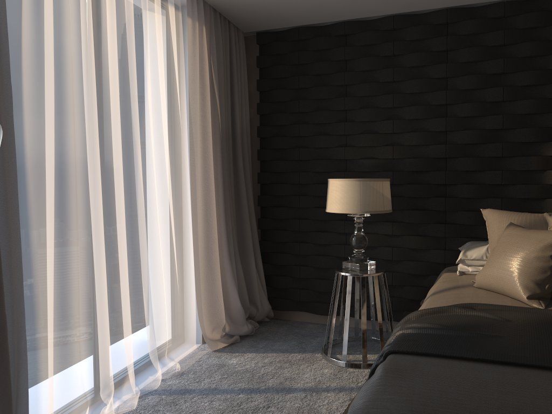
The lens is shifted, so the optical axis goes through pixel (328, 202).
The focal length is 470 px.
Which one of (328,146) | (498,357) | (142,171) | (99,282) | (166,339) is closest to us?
(498,357)

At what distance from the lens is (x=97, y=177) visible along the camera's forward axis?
2.26m

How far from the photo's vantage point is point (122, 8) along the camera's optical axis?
8.18ft

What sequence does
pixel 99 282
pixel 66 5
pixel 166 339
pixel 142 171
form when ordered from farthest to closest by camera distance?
pixel 166 339
pixel 142 171
pixel 99 282
pixel 66 5

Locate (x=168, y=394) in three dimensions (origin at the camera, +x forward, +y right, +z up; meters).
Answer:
(2.72, -0.91, -1.10)

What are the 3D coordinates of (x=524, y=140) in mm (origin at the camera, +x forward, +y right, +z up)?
(3355, 1388, 434)

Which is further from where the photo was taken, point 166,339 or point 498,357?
point 166,339

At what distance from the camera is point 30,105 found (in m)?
1.94

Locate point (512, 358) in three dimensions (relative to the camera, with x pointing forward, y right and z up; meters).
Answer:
(1.65, 0.64, -0.54)

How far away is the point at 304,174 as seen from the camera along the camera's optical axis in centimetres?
396

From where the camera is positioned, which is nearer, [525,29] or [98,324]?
[98,324]

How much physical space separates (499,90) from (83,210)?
278 centimetres

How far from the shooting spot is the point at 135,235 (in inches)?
103

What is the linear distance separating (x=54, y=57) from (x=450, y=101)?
2555mm

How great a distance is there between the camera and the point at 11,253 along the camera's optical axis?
173 cm

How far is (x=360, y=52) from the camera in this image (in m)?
3.77

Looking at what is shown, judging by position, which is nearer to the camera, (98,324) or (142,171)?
(98,324)

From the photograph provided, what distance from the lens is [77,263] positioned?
217 centimetres

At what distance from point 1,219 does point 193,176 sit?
1.59 meters

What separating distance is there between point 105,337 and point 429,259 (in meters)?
2.30

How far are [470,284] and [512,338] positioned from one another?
1.00m

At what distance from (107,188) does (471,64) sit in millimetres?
2604

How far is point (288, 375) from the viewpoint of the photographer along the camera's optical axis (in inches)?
117
